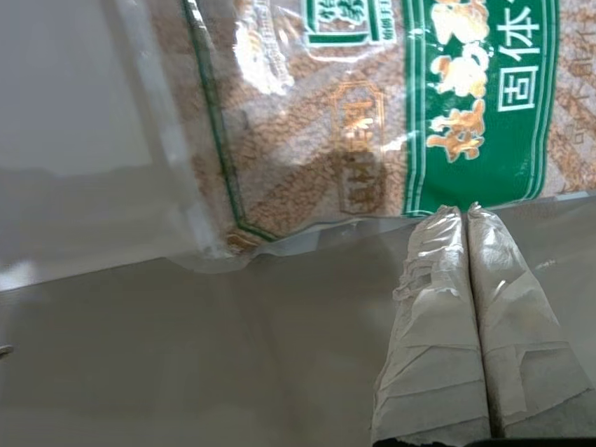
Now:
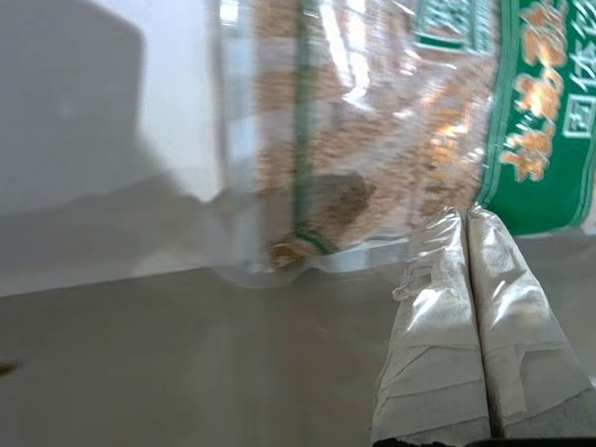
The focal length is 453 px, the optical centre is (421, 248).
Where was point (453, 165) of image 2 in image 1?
[374, 155]
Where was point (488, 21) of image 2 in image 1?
[390, 6]
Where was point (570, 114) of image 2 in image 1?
[504, 88]
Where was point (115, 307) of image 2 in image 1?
[94, 297]
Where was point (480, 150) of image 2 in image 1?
[402, 138]
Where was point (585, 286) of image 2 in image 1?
[540, 259]
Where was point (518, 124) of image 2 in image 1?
[441, 106]
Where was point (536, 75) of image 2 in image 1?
[456, 54]
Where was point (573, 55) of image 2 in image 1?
[500, 25]
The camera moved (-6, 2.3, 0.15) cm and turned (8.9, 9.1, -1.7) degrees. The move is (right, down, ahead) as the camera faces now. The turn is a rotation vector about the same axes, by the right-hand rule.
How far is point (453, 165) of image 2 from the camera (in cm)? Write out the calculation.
Same point in image 1: (374, 155)
Lens distortion: small
Without the rotation = (374, 155) rotated by (-8.9, -9.1, 1.7) degrees = (303, 223)
Disparity in x = 303 - 453 = -150 px
Pixels from centre = 303 - 421 = -118 px
Depth = (focal length * move right - pixels from centre * move ahead) / disparity = (453 * (-6) - (-118) * 0.15) / (-150) = (-2718 - (-17.7)) / (-150) = -2700.3 / (-150) = 18.0 cm
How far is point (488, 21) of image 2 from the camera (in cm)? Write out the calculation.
Same point in image 1: (390, 6)
Lens distortion: small
Without the rotation = (390, 6) rotated by (-8.9, -9.1, 1.7) degrees = (327, 84)
Disparity in x = 327 - 488 = -161 px
Pixels from centre = 327 - 421 = -94 px
Depth = (focal length * move right - pixels from centre * move ahead) / disparity = (453 * (-6) - (-94) * 0.15) / (-161) = (-2718 - (-14.1)) / (-161) = -2703.9 / (-161) = 16.8 cm
